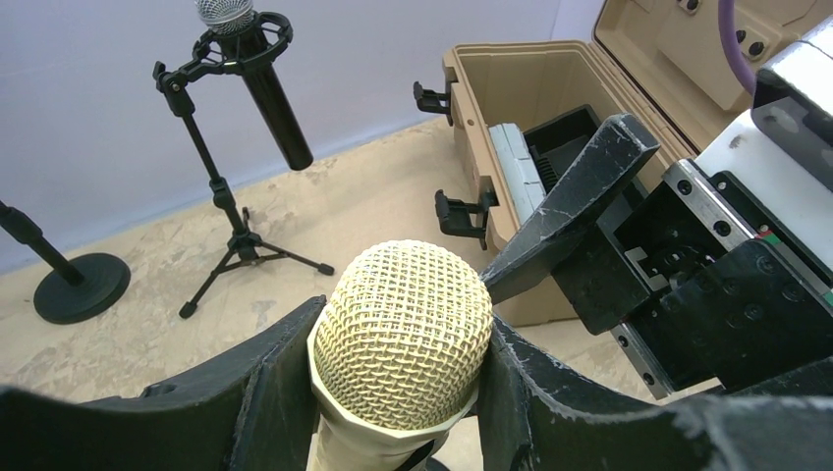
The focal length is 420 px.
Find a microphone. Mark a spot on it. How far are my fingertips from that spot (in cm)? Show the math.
Where the fingertips would meet: at (400, 308), depth: about 14.8 cm
Microphone: at (397, 340), depth: about 9.3 cm
Ahead = object depth - fingertip depth = 9.3 - 14.8 = -5.5 cm
Right of the fingertips: about 0.2 cm
Down from the fingertips: about -0.2 cm
Distance = sqrt(ahead^2 + right^2 + down^2) = sqrt((-5.5)^2 + 0.2^2 + (-0.2)^2) = 5.5 cm
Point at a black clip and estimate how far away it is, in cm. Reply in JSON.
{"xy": [455, 210], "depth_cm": 48.5}
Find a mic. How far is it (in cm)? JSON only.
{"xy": [244, 46], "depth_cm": 40.5}
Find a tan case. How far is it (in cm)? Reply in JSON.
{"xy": [651, 73], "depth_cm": 57.7}
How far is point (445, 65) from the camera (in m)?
0.647
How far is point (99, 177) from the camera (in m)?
0.609
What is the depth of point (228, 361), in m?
0.089
